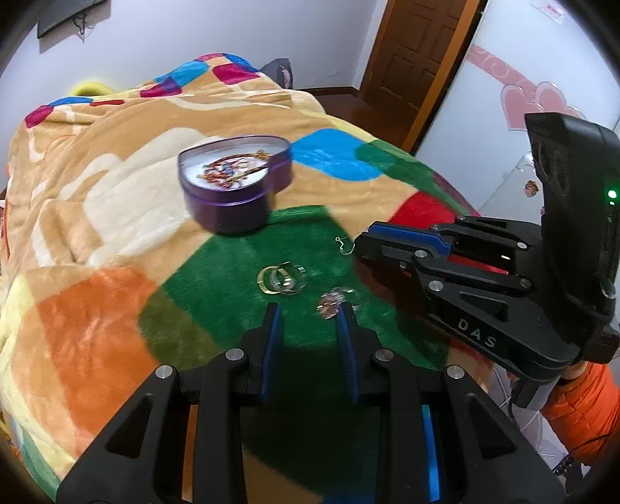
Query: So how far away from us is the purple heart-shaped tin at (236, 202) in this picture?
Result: 0.143 meters.
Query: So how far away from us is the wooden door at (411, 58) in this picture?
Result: 1.232 meters.
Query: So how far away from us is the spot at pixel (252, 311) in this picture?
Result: 0.134 meters.
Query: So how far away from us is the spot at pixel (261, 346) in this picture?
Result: 0.085 meters.
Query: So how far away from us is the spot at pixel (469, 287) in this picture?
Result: 0.091 meters.
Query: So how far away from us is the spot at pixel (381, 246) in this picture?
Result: 0.141 meters.
